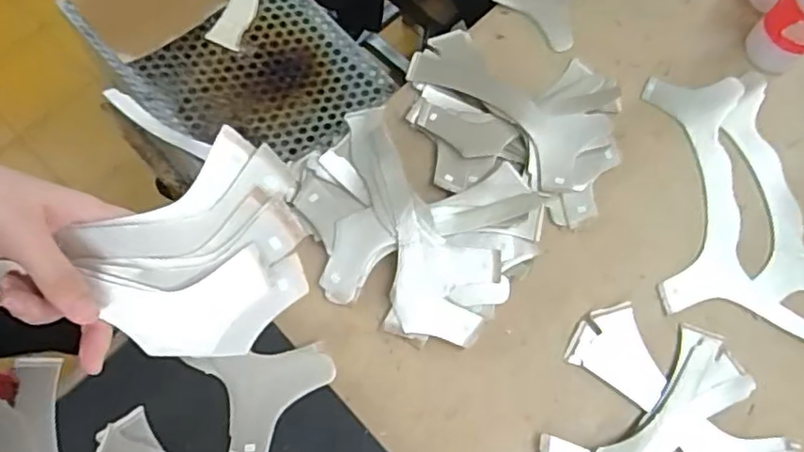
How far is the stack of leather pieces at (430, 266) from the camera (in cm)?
54.6
